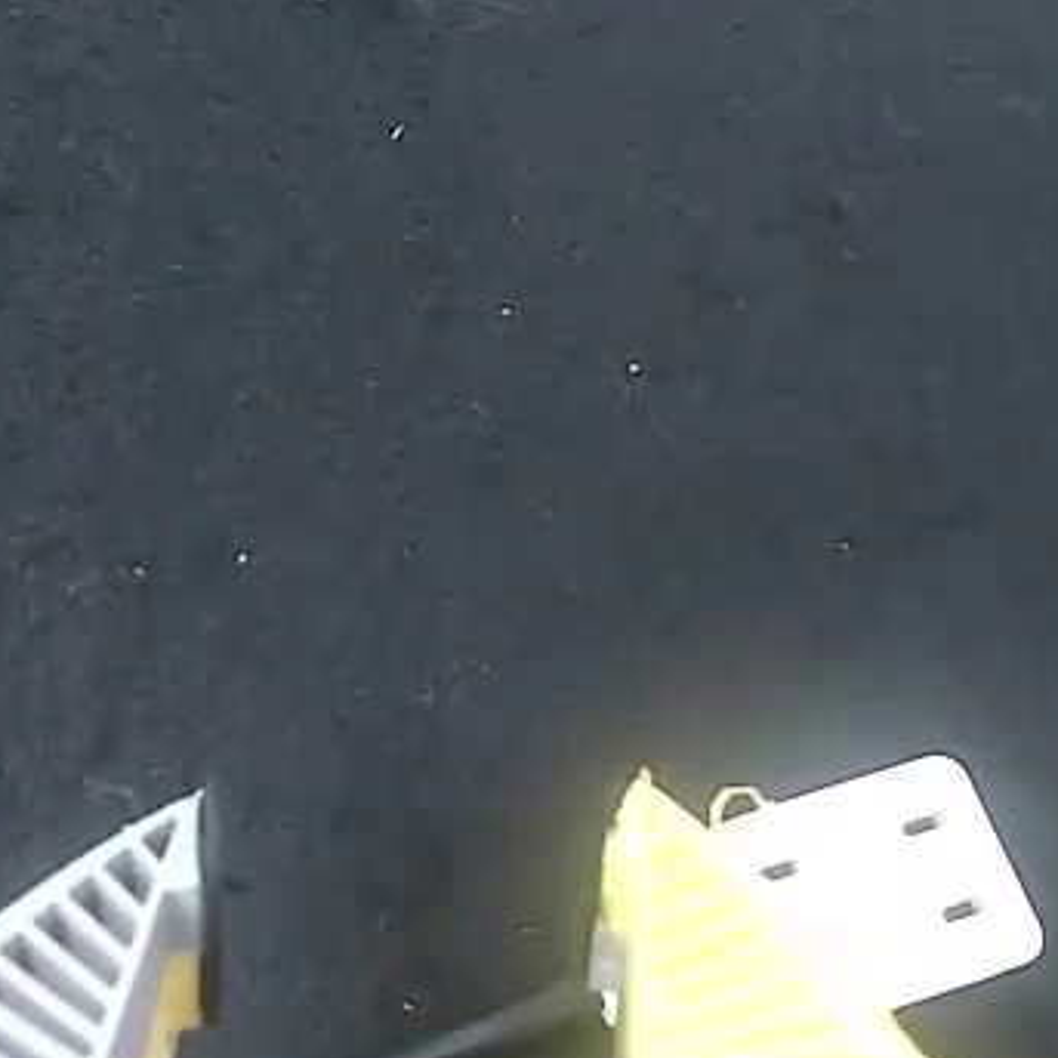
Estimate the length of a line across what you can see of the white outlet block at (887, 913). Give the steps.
Physical span ≈ 2.9 cm
Edges: (839, 783), (920, 1000)
Span in pixels = √((920 − 839)² + (1000 − 783)²) = 232 px
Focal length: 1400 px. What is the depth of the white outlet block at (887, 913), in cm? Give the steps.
Depth = focal length × physical span / span in pixels = 1400 × 2.9 / 232 = 17.5 cm
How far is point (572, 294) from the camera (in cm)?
24.2
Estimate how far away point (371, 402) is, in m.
0.227
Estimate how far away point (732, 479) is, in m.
0.229
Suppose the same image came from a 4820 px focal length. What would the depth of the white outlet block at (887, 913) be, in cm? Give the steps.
Depth = focal length × physical span / span in pixels = 4820 × 2.9 / 232 = 60.2 cm
